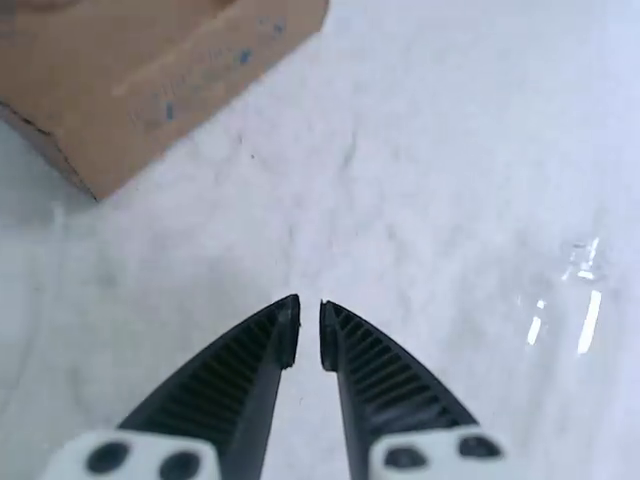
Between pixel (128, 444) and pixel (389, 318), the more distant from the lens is pixel (389, 318).
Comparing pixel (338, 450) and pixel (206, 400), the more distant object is pixel (338, 450).
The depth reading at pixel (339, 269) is 22 cm.
